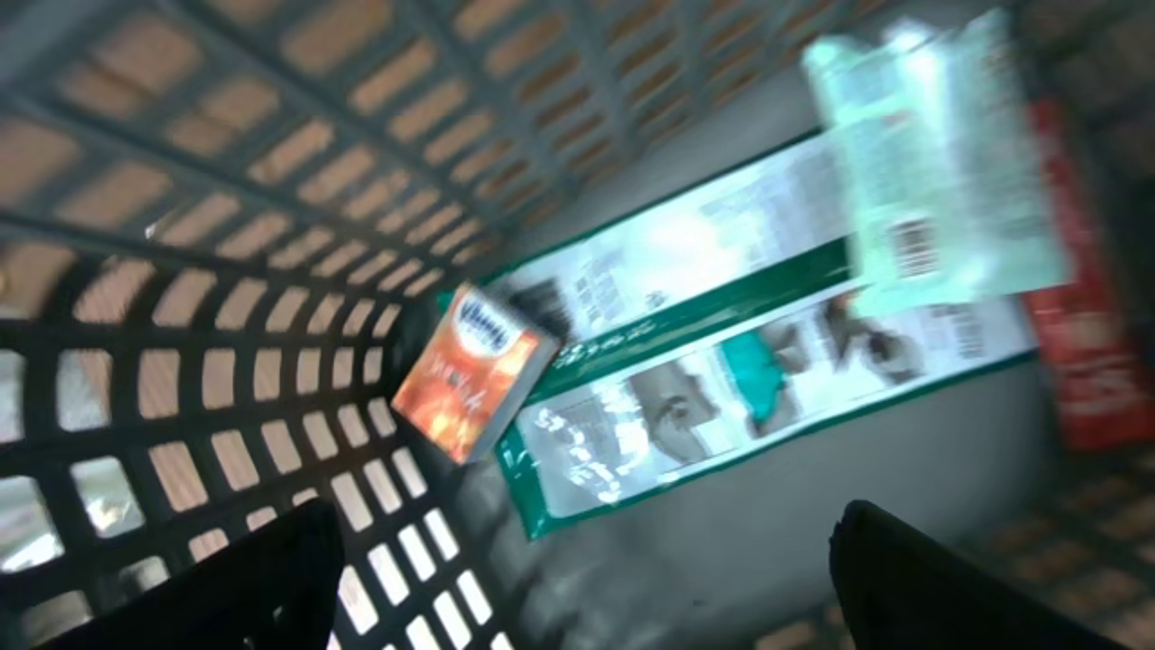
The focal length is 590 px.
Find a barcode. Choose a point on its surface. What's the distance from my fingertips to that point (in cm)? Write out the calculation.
Where the fingertips would meet: at (576, 533), depth ≈ 9.5 cm
Barcode: at (912, 237), depth ≈ 24.4 cm
Ahead = object depth - fingertip depth = 24.4 - 9.5 = 14.9 cm
Right of the fingertips ≈ 13.9 cm
Down from the fingertips ≈ -7.1 cm
Straight-line distance = sqrt(ahead^2 + right^2 + down^2) = sqrt(14.9^2 + 13.9^2 + (-7.1)^2) = 21.6 cm
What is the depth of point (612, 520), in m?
0.30
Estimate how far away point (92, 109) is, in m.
0.12
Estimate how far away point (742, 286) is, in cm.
28.2
